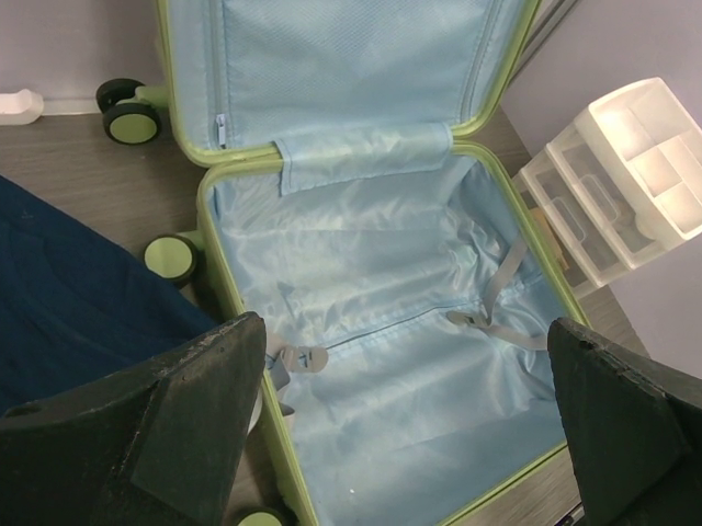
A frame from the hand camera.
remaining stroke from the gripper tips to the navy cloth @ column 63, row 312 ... 12.5 cm
